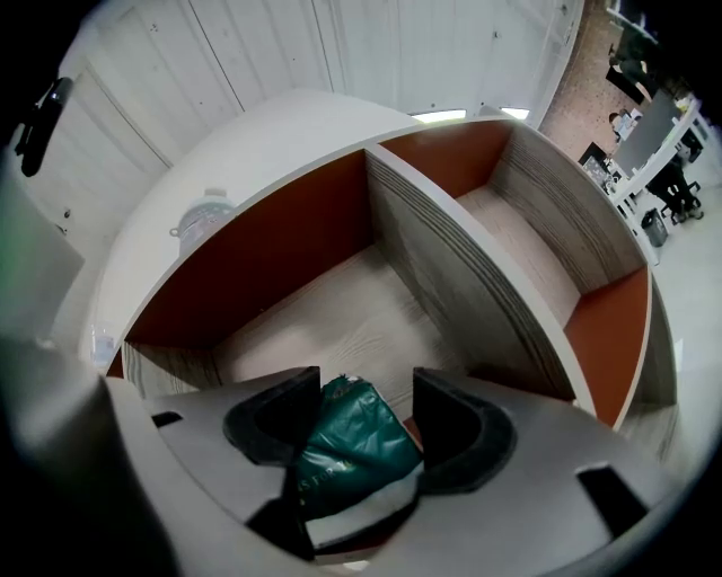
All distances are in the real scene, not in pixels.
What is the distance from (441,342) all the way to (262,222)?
0.676ft

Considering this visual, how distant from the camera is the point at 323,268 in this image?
8.12 inches

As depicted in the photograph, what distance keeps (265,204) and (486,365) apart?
215 millimetres

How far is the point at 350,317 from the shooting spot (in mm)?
195

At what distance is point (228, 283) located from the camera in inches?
5.29

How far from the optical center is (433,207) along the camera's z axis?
0.084m

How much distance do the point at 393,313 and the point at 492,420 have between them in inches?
6.02

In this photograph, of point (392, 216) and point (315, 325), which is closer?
point (392, 216)

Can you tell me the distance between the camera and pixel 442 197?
8.0 centimetres

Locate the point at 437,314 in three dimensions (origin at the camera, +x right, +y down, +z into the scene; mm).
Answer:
(73, 28, 162)

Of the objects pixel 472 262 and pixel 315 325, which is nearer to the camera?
pixel 472 262

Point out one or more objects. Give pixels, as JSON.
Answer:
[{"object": "pack", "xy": [352, 445]}]

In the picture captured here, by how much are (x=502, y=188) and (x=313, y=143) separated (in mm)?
429

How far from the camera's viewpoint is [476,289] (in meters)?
0.088

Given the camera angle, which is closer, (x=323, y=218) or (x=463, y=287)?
(x=463, y=287)

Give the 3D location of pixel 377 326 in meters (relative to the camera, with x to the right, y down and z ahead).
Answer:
(0.015, 0.044, 0.189)

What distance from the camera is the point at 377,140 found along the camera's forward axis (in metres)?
0.106

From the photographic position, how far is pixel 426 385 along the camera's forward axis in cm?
7.6
